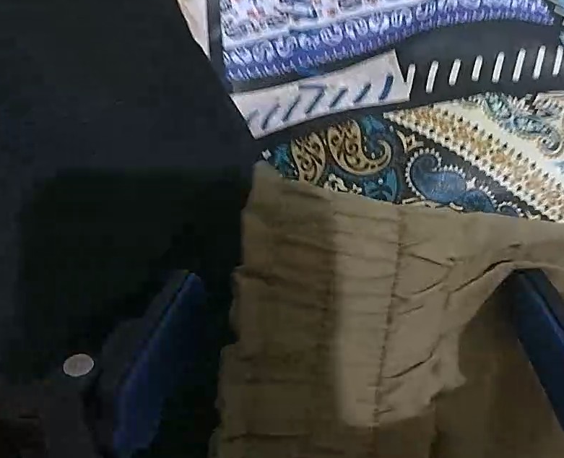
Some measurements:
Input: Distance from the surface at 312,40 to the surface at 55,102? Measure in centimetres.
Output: about 11.6 centimetres
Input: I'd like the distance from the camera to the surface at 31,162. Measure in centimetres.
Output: about 14.8 centimetres
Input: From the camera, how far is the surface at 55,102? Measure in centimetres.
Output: about 15.4 centimetres
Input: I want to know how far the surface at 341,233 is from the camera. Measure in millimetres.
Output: about 120 millimetres
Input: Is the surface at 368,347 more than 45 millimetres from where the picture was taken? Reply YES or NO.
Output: YES
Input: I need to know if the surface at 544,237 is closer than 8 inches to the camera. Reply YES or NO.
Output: YES
